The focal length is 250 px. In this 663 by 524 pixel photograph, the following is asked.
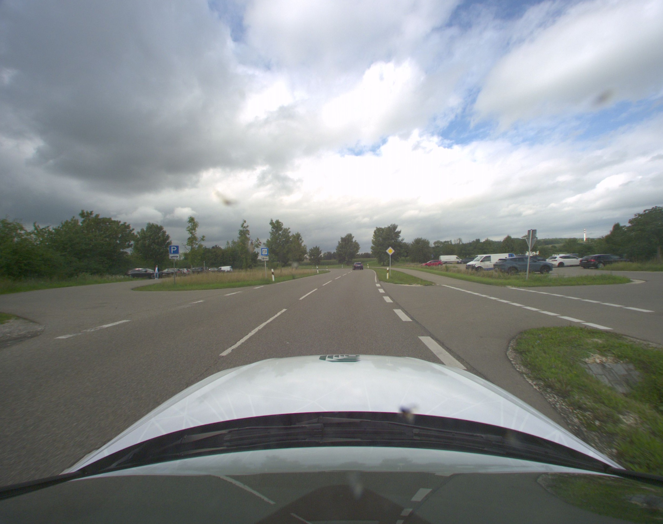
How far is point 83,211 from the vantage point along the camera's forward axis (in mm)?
35776

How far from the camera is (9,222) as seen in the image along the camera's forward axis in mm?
22279

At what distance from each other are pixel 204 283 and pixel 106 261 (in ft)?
91.4

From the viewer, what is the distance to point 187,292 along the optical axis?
1377 centimetres

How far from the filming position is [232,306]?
8.26 metres

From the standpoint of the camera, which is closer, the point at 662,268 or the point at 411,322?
the point at 411,322

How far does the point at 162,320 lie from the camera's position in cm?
639

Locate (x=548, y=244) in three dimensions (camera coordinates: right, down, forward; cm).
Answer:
(5720, -421, 6694)

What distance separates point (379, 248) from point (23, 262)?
58564 mm

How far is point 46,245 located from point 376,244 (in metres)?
61.0

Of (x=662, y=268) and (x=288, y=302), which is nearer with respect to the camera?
(x=288, y=302)

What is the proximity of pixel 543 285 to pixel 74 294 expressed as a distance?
26575mm

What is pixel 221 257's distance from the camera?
236 ft

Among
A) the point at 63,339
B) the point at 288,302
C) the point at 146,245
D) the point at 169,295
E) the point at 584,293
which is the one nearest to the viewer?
the point at 63,339

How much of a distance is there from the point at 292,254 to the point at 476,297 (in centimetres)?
3525

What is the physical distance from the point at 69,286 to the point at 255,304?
23862mm

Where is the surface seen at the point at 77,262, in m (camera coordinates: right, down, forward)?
(-32.19, 0.23, 30.89)

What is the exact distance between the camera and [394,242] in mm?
64794

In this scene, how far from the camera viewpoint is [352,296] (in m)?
10.7

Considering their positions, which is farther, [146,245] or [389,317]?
[146,245]

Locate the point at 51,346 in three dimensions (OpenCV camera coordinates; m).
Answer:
(-5.09, 1.51, 4.44)

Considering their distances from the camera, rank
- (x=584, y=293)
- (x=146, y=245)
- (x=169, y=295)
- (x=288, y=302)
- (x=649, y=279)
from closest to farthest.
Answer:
(x=288, y=302) < (x=584, y=293) < (x=169, y=295) < (x=649, y=279) < (x=146, y=245)

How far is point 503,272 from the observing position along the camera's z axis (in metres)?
20.0
